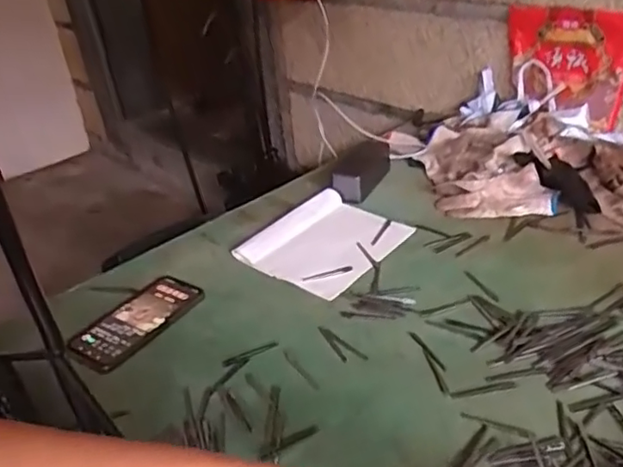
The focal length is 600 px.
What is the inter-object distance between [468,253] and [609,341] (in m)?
0.226

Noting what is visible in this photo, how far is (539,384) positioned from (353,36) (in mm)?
906

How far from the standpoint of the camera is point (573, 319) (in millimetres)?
664

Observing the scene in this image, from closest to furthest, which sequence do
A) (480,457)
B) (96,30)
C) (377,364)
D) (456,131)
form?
1. (480,457)
2. (377,364)
3. (456,131)
4. (96,30)

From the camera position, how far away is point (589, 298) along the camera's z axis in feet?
2.271

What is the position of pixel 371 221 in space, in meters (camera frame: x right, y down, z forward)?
(0.088, -0.017, 0.880)

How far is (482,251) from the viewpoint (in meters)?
0.808

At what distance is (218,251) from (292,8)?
702 millimetres

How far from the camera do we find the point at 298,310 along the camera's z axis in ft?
2.396

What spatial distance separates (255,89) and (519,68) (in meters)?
0.644

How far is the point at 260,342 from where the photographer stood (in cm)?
68.0

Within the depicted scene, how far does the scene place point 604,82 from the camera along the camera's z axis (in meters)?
0.932

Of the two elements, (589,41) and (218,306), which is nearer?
(218,306)

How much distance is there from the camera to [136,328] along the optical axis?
2.358 feet

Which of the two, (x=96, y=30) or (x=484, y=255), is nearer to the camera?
(x=484, y=255)

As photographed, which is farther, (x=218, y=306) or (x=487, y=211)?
(x=487, y=211)

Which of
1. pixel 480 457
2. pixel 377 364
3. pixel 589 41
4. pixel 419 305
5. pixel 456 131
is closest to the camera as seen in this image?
pixel 480 457

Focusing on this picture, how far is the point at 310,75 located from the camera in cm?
151.5

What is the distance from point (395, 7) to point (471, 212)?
0.512 m

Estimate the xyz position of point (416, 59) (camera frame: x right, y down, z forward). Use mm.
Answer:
(210, -346, 1210)

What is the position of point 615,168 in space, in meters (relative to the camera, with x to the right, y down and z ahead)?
(0.435, -0.092, 0.848)

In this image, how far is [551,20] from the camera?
96.5 cm

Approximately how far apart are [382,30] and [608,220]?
0.628m
